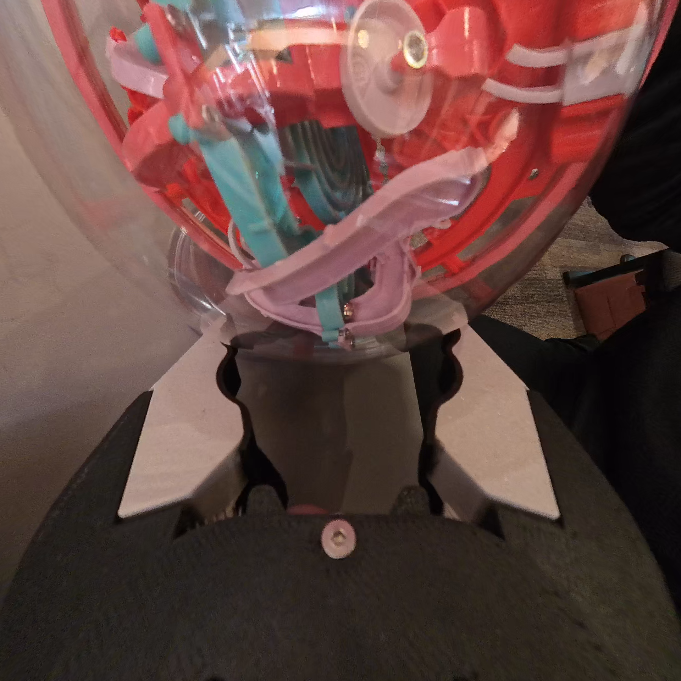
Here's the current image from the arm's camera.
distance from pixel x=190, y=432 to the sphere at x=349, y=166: 7.2cm
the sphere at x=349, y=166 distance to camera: 5.8cm
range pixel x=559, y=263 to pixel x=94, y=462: 211.5cm
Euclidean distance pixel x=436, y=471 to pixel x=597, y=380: 29.8cm
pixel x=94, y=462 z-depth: 6.5cm
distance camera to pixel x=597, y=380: 27.1cm
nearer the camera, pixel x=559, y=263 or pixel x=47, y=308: Pixel x=47, y=308
